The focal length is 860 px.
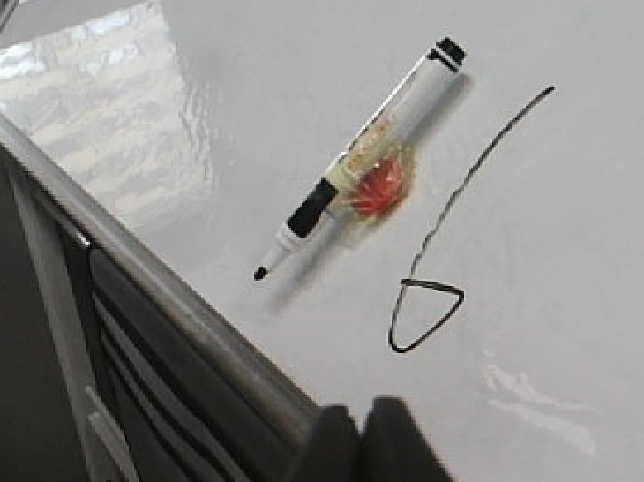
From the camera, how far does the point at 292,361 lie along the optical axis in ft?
1.320

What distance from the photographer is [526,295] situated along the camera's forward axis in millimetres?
324

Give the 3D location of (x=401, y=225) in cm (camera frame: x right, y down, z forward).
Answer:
(3.5, -0.7, 38.3)

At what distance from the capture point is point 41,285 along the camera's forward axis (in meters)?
1.069

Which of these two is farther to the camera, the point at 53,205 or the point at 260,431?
the point at 53,205

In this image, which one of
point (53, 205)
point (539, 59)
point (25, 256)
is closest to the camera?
point (539, 59)

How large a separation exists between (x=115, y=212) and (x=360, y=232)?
0.243 metres

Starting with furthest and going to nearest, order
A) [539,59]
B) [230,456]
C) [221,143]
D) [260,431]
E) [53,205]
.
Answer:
[53,205], [221,143], [230,456], [260,431], [539,59]

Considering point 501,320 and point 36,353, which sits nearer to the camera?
point 501,320

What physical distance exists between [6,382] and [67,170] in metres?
0.619

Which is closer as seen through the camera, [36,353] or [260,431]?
[260,431]

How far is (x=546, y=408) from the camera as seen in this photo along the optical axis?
0.992 ft

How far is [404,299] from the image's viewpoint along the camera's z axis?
0.366 metres

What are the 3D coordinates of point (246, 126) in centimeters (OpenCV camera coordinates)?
(-4.4, -6.7, 50.7)

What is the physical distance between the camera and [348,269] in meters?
0.397

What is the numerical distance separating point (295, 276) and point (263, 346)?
3.7 centimetres

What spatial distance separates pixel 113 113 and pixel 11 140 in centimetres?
15.5

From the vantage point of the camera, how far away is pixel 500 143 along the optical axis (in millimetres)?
359

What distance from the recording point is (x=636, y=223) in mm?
302

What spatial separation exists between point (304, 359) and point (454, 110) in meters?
0.132

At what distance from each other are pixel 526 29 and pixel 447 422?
17.1 centimetres

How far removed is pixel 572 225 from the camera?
1.049ft

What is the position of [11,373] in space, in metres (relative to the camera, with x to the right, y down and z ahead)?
(-0.415, 0.177, 1.188)
